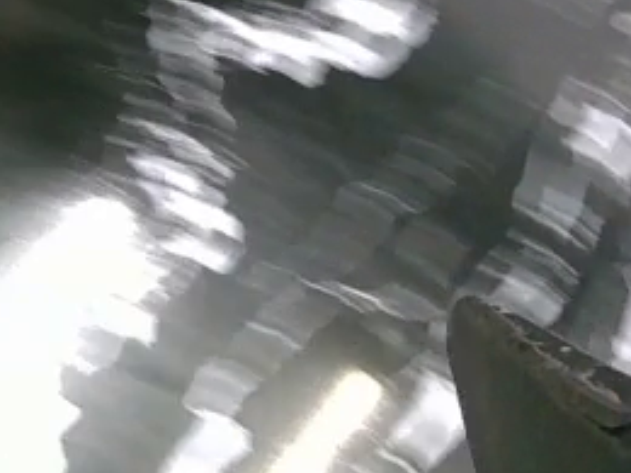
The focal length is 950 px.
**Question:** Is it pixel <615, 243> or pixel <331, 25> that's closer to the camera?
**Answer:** pixel <331, 25>

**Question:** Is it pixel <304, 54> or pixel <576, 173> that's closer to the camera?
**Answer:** pixel <304, 54>

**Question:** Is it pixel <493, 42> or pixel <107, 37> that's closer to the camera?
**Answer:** pixel <107, 37>

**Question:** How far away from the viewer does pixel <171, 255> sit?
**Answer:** 10.2 inches

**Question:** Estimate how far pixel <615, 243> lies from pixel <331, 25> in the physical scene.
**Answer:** 4.7 inches

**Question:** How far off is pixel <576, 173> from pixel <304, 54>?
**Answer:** 3.8 inches

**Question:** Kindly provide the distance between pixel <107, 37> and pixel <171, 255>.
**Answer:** 2.4 inches

